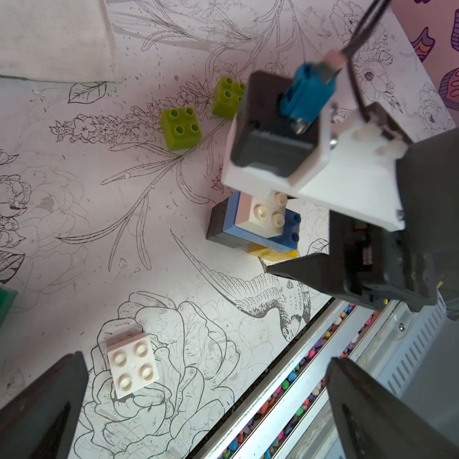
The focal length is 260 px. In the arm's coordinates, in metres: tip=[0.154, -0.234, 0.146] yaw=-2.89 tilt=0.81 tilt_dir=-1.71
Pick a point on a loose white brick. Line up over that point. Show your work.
Loose white brick: pixel (131, 365)
Going straight down, the gripper lands at: (148, 331)
Offset right in the picture ≈ -0.015 m
Offset up in the picture ≈ -0.020 m
Picture right, in the arm's axes = (cos(yaw), sin(yaw)) = (cos(-2.89), sin(-2.89)) = (-0.969, -0.249)
Picture up, in the arm's axes = (-sin(yaw), cos(yaw)) = (0.249, -0.969)
Move = offset right × picture right + offset up × picture up = -0.015 × (-0.969, -0.249) + (-0.020) × (0.249, -0.969) = (0.010, 0.023) m
Goal = tip + move = (0.154, -0.234) + (0.010, 0.023) = (0.164, -0.211) m
Length of the move = √(0.010² + 0.023²) = 0.025 m
Lined up before moving (within 0.02 m)? 0.025 ≥ 0.02, so no
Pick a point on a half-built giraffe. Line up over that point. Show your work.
Half-built giraffe: pixel (267, 223)
Going straight down, the gripper lands at: (148, 331)
Offset right in the picture ≈ 0.070 m
Offset up in the picture ≈ 0.075 m
Picture right, in the arm's axes = (cos(yaw), sin(yaw)) = (cos(-2.89), sin(-2.89)) = (-0.969, -0.249)
Picture up, in the arm's axes = (-sin(yaw), cos(yaw)) = (0.249, -0.969)
Move = offset right × picture right + offset up × picture up = 0.070 × (-0.969, -0.249) + 0.075 × (0.249, -0.969) = (-0.049, -0.090) m
Goal = tip + move = (0.154, -0.234) + (-0.049, -0.090) = (0.105, -0.324) m
Length of the move = √((-0.049)² + (-0.090)²) = 0.102 m
Lined up before moving (within 0.02 m)? 0.102 ≥ 0.02, so no
